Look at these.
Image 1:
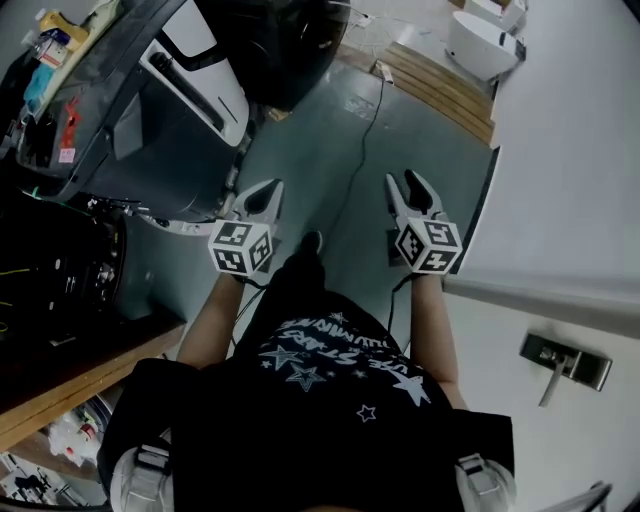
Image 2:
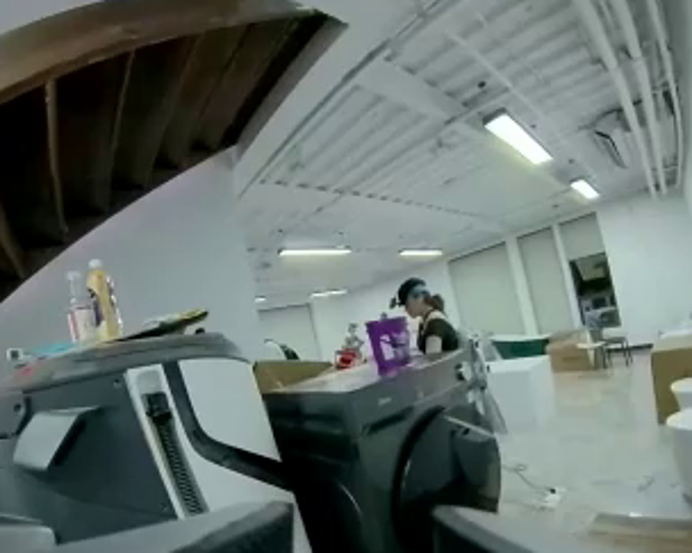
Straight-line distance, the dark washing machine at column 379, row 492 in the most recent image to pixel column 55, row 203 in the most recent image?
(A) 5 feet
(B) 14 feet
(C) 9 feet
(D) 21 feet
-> (A)
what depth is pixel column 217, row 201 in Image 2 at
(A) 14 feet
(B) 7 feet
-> (B)
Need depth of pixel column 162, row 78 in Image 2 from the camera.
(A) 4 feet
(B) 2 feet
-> (A)
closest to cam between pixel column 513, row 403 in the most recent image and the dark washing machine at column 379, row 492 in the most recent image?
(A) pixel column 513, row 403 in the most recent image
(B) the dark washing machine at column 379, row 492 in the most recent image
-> (B)
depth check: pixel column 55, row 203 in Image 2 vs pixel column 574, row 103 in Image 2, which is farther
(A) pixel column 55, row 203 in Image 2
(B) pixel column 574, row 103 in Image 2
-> (B)
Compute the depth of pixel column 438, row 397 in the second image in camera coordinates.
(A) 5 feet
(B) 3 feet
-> (B)
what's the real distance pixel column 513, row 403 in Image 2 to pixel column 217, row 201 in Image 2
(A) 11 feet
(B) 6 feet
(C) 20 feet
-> (A)
